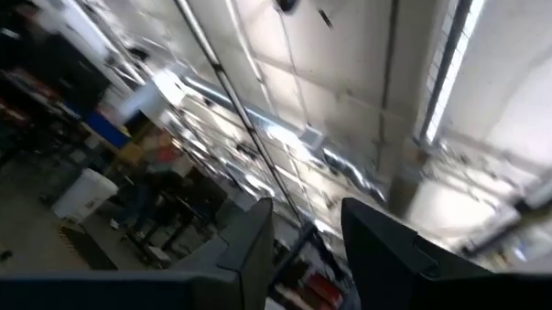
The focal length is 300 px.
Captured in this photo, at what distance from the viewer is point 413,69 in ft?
7.055

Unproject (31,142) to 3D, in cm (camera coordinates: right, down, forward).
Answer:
(-286.1, -15.0, 349.5)

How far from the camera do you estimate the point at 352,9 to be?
209.3 cm

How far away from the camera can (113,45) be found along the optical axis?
400.0 cm

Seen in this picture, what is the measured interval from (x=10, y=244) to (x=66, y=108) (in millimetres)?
1277

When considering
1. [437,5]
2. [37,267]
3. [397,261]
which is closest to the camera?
[397,261]

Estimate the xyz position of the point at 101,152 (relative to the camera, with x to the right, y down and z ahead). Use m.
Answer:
(-2.398, -0.037, 4.092)

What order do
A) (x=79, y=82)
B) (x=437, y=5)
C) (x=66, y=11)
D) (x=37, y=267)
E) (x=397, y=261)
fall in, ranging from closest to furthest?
(x=397, y=261) < (x=437, y=5) < (x=37, y=267) < (x=79, y=82) < (x=66, y=11)

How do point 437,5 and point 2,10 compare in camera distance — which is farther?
point 2,10

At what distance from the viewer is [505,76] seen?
1.788m

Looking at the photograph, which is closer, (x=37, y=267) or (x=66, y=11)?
(x=37, y=267)

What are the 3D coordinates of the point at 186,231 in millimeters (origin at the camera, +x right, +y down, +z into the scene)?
(-1488, 1279, 4934)

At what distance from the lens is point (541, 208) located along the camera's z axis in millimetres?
1476

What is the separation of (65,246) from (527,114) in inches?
162.80

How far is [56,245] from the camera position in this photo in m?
2.909

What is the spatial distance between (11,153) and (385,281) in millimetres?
4504

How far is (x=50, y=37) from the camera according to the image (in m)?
2.754

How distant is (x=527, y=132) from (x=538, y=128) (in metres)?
0.069

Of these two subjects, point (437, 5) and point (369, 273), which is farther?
point (437, 5)

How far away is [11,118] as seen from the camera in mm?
3359

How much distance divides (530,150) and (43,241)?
4152 millimetres

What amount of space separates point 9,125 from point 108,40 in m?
1.533

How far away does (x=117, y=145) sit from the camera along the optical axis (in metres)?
3.554
